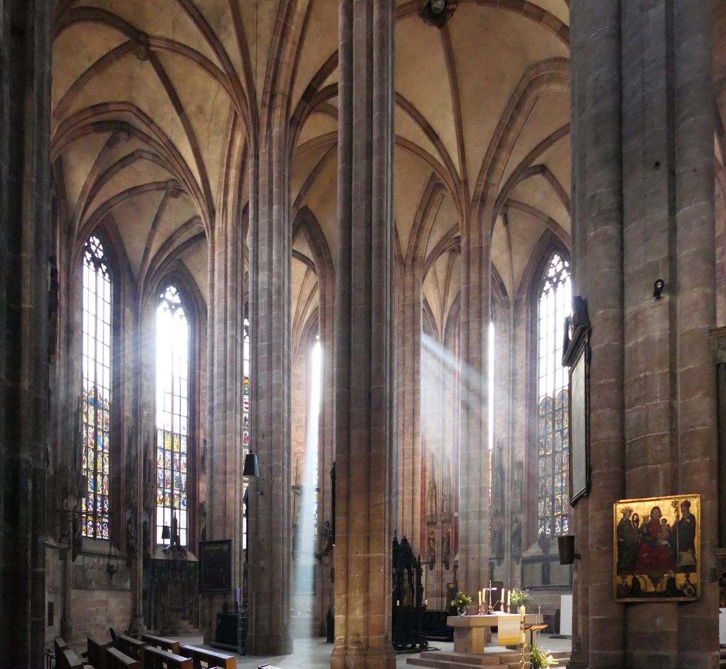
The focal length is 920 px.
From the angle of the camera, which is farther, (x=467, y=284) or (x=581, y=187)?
(x=467, y=284)

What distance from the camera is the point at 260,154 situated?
22500 mm

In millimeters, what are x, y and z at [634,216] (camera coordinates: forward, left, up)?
(9625, -2833, 1231)

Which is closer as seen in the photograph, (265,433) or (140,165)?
(265,433)

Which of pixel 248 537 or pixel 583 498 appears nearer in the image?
pixel 583 498

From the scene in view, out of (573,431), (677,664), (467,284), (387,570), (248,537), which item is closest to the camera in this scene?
(677,664)

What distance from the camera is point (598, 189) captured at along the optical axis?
9922 millimetres

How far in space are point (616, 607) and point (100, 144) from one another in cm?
2266

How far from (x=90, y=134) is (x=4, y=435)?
1963 centimetres

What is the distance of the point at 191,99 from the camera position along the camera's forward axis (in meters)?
25.1

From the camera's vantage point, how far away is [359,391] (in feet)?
53.5

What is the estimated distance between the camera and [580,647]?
33.1 ft

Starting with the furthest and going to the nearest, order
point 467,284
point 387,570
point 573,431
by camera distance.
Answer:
point 467,284, point 387,570, point 573,431

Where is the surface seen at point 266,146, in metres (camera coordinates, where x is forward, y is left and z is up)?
(22.52, 2.37, 4.59)

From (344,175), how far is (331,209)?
14075 millimetres

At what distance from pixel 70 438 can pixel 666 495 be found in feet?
72.9

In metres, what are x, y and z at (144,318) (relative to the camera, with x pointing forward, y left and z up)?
(33.28, 7.87, 0.57)

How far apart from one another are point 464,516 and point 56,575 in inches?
433

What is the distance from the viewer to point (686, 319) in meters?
9.08

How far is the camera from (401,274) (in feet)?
104

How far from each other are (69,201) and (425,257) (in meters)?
12.0

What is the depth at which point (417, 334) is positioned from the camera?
3198cm

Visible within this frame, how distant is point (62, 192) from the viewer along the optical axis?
28062 mm
